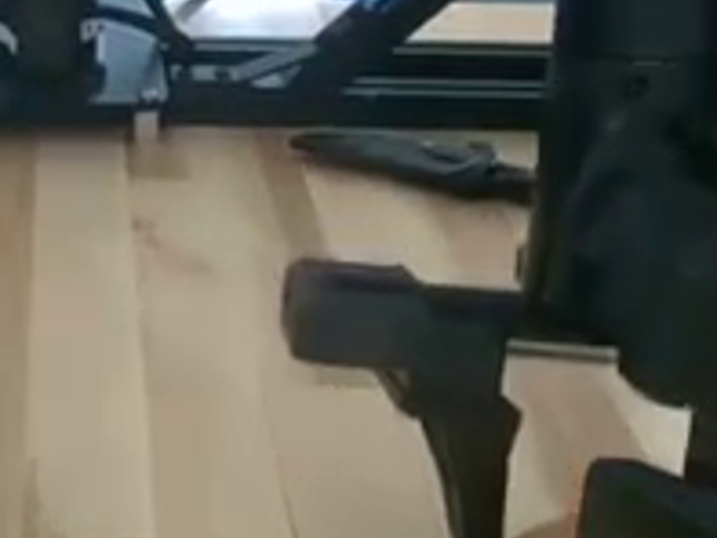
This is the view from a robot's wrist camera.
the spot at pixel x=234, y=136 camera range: 0.618 metres
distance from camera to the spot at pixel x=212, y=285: 0.497 metres
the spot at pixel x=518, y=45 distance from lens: 0.707 metres
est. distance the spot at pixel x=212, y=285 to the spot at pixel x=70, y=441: 0.115 metres
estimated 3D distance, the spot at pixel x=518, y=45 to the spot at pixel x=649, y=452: 0.321 metres
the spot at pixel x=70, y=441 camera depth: 0.403 metres
